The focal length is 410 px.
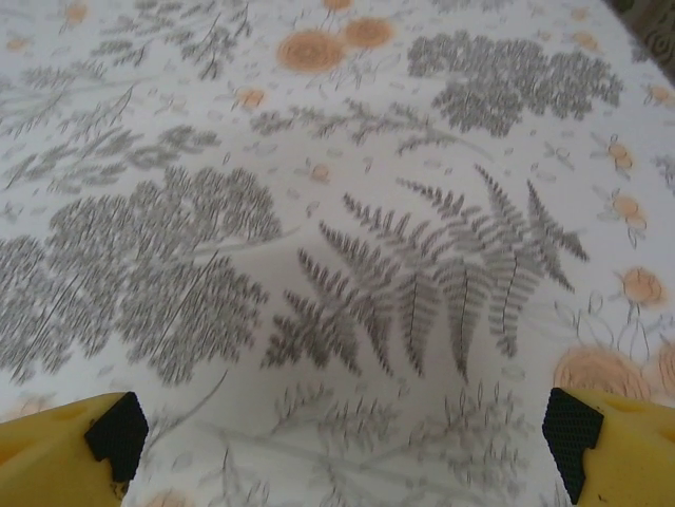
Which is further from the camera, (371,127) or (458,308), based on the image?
(371,127)

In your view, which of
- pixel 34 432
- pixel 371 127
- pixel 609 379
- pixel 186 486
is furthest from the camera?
pixel 371 127

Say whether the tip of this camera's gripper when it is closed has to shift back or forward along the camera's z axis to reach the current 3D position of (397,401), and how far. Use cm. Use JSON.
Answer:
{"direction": "forward", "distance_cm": 6.9}

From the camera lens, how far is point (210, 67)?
0.25 meters

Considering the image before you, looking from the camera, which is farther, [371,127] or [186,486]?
[371,127]

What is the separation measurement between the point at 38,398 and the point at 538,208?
0.24 m

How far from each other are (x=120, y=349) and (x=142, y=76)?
163 mm

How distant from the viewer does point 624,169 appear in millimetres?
220

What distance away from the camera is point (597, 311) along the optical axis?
18.2cm

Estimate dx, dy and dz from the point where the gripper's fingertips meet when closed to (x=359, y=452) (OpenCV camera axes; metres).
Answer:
(0.006, 0.039, 0.060)

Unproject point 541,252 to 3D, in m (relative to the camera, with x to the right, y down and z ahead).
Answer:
(0.096, 0.000, 0.195)

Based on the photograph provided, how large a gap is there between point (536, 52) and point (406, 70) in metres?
0.09

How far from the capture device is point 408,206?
0.20 meters

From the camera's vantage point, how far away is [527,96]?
0.24 metres

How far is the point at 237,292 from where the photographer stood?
0.18 meters

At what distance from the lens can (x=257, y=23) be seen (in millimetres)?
266

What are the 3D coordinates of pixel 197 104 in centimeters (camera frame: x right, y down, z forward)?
(-8.1, -8.4, 23.2)

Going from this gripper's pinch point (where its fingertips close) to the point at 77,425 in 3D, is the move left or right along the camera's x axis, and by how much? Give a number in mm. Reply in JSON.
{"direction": "left", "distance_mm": 49}

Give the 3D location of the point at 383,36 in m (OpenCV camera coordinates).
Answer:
(0.028, -0.140, 0.264)

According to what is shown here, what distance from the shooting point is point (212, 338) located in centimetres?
17.1

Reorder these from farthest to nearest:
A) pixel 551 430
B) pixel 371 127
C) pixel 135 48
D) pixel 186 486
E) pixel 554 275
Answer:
1. pixel 135 48
2. pixel 371 127
3. pixel 554 275
4. pixel 186 486
5. pixel 551 430

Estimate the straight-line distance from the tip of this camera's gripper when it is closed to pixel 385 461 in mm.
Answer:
74

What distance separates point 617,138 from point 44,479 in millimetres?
281

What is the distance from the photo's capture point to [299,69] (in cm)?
24.7

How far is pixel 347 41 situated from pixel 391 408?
0.720 feet

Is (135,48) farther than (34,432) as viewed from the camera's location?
Yes

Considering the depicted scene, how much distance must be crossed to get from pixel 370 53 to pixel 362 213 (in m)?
0.12
